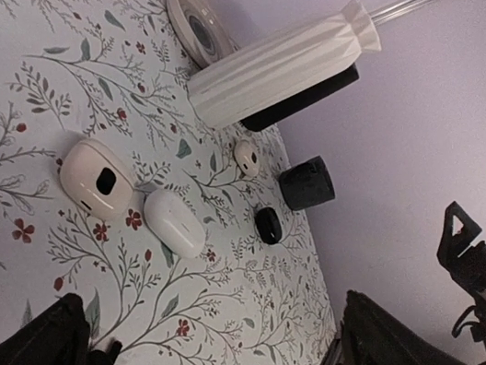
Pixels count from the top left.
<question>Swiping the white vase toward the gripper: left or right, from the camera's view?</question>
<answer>Left</answer>
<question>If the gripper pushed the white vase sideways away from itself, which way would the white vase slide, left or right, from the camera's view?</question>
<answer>Right</answer>
